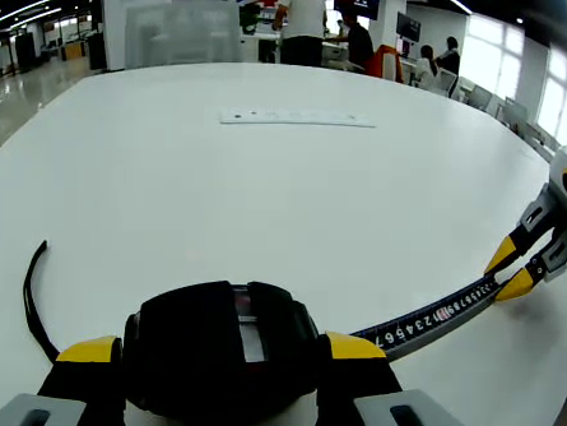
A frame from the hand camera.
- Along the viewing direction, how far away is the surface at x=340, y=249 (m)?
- 0.228 m.
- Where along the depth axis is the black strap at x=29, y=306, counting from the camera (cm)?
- Maybe 12.9 cm.
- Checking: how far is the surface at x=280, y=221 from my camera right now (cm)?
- About 24.6 cm.
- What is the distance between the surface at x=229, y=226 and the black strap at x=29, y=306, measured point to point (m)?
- The distance is about 0.187 m.
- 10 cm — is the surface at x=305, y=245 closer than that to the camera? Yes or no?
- no
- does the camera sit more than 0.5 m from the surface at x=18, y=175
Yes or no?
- no
